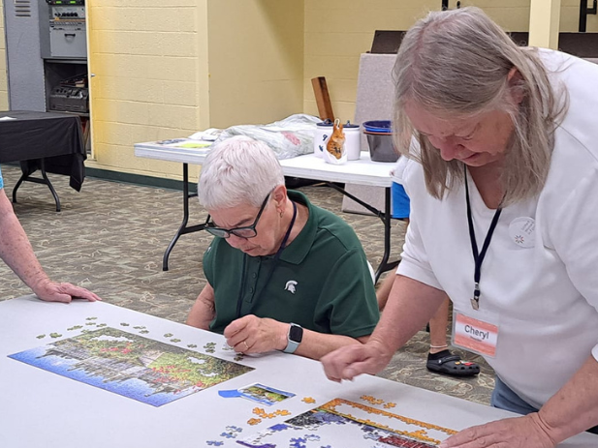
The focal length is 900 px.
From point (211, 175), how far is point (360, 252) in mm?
405

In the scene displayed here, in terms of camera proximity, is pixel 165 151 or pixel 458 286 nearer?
pixel 458 286

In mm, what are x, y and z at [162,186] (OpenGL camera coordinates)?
(-1264, 350, -8278)

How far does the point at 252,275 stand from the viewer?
7.31 ft

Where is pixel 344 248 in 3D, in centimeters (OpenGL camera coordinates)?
(11, -6, -215)

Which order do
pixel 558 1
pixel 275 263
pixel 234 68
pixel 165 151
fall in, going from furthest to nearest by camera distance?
1. pixel 234 68
2. pixel 558 1
3. pixel 165 151
4. pixel 275 263

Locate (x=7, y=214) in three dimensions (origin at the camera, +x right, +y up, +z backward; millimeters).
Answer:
(-770, 26, -2336)

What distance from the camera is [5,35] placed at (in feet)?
28.3

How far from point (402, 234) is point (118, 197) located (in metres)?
2.80

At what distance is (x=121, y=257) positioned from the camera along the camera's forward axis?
571 centimetres

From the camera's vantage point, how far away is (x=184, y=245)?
6090 millimetres

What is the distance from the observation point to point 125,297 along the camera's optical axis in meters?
4.81

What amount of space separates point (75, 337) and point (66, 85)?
6.93 m

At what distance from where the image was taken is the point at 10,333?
208 centimetres

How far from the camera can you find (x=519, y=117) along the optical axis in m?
1.37

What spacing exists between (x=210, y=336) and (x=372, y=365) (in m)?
0.49

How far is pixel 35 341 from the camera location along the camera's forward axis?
2021 mm

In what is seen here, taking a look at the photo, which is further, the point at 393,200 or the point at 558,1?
the point at 558,1

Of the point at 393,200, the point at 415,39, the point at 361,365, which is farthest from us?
the point at 393,200

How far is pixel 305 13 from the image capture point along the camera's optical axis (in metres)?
8.73

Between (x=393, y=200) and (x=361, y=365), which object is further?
(x=393, y=200)

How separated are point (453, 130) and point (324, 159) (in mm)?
3363

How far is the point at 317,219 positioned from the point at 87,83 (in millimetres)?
6786
